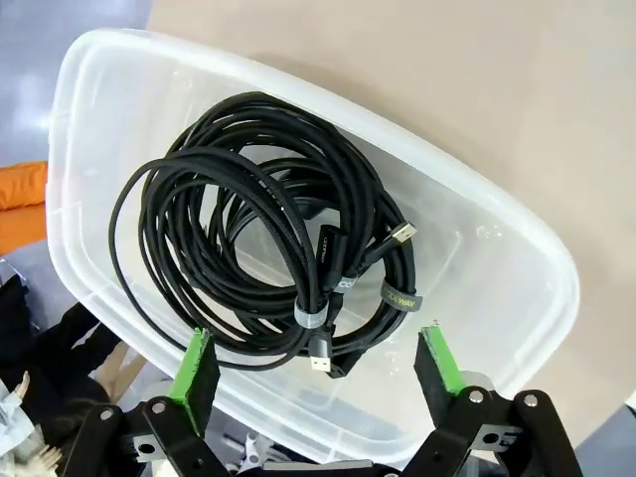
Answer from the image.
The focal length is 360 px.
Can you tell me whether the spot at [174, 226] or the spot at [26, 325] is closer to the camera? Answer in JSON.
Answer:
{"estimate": "spot at [174, 226]"}
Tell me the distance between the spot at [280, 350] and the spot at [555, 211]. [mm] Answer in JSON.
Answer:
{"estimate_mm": 223}
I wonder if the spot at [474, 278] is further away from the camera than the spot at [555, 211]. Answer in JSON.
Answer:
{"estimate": true}
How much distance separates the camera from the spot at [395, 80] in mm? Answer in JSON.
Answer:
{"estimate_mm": 229}
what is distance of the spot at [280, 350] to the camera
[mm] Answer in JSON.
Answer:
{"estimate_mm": 237}
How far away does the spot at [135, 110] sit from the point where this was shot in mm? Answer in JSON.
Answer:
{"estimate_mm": 249}
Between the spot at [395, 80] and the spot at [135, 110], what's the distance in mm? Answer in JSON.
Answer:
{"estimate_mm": 200}
